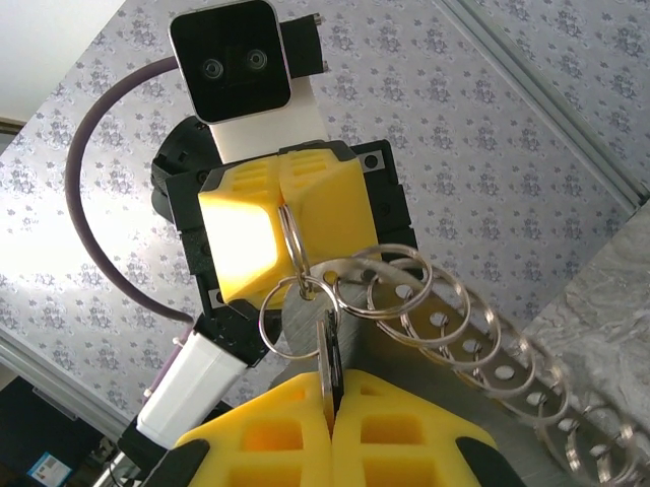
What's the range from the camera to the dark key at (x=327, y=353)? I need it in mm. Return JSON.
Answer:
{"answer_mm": 83}
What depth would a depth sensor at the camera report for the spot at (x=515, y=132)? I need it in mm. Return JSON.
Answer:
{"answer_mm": 757}
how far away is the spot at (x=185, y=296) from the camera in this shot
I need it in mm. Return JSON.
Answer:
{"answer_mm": 766}
